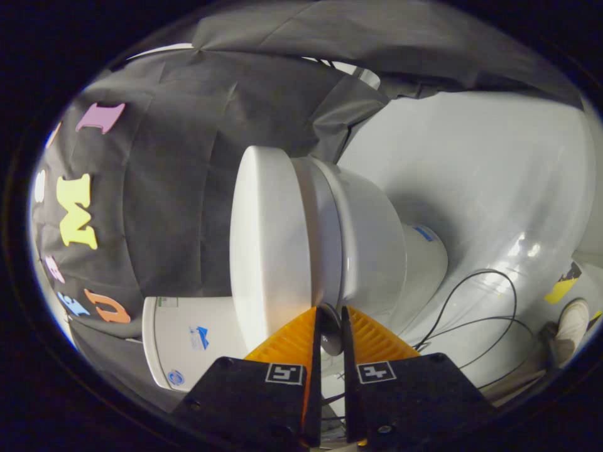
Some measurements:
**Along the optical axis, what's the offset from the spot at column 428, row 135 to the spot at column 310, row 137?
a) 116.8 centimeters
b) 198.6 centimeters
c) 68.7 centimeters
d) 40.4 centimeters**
d)

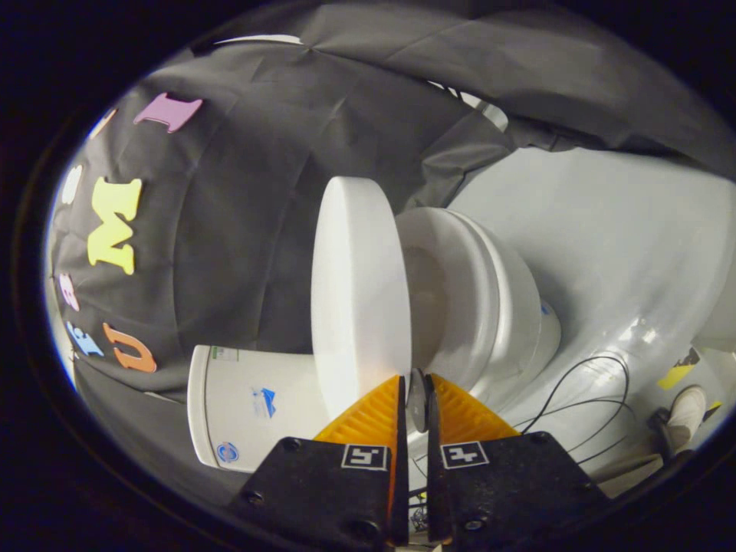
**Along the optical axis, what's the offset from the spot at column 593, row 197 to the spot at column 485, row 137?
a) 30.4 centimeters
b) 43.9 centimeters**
a)

